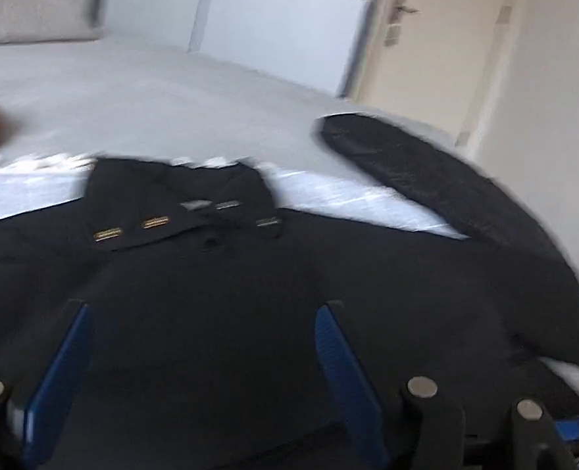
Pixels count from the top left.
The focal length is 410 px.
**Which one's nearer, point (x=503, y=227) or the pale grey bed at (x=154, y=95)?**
point (x=503, y=227)

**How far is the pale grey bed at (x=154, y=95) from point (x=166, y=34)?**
about 61.7 in

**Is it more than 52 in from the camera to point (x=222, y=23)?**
yes

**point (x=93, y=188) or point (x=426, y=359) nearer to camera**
point (x=426, y=359)

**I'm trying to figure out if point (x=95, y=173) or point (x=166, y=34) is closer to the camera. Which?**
point (x=95, y=173)

